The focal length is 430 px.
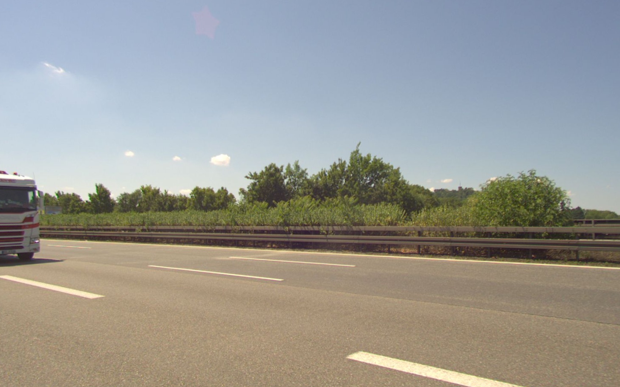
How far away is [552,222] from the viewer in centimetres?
1511

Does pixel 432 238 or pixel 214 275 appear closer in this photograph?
pixel 214 275

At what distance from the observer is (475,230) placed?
1572 centimetres

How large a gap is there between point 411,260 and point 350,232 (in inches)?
203

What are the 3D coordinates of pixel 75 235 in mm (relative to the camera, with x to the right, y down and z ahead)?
(-19448, 3376, 34275)

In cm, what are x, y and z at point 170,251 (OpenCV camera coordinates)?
(-705, 287, 2110)

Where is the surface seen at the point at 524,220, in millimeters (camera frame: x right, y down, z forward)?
(7450, 935, 15093)

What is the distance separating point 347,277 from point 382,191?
32407 millimetres

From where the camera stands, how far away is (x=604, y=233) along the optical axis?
51.8 ft

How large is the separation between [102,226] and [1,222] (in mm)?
15008

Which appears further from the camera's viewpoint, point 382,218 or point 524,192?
point 382,218

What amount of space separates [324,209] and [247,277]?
1116 cm

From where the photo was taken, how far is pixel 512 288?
8981mm

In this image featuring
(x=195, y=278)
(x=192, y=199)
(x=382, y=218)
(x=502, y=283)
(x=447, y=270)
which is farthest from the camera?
(x=192, y=199)

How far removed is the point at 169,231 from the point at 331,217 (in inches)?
522

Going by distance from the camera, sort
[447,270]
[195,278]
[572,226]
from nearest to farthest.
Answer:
1. [195,278]
2. [447,270]
3. [572,226]

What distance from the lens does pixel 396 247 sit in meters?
19.3

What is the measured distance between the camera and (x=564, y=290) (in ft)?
27.9

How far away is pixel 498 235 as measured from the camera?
15.5 meters

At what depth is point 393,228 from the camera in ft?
57.9

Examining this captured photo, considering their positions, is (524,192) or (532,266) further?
(524,192)

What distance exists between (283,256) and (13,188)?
1239 centimetres

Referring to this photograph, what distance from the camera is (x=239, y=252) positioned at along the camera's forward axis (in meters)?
19.8
